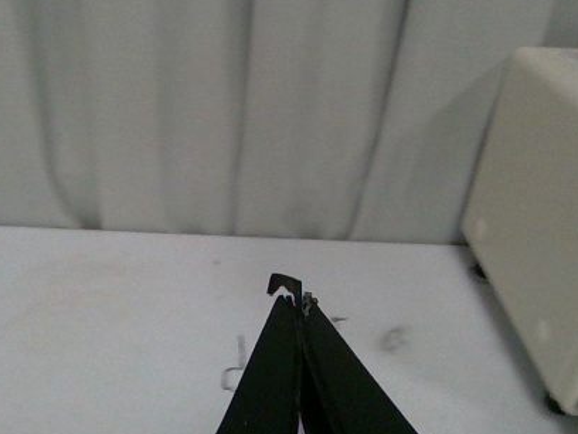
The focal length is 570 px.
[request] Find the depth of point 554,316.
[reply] 15.1 in
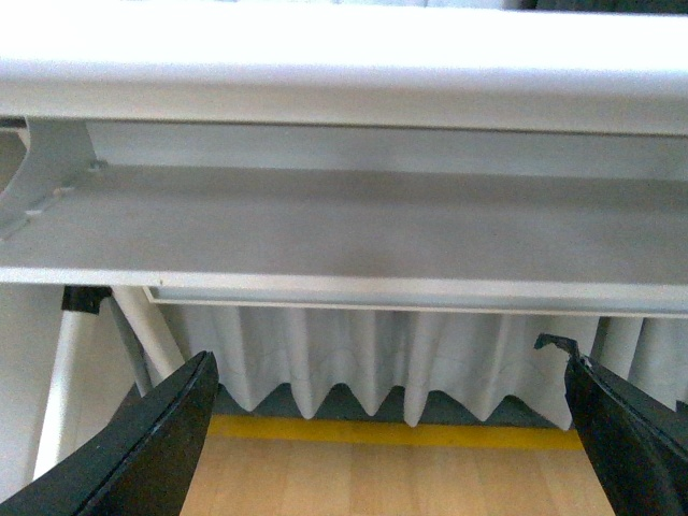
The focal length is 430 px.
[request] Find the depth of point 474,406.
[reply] 27.1 in
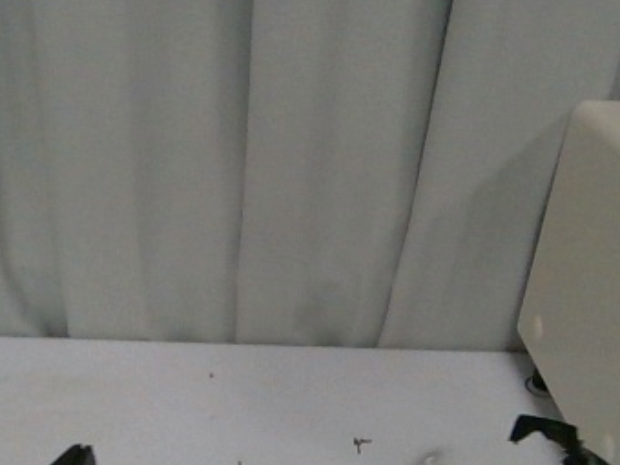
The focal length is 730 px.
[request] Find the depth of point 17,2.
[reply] 17.0 in
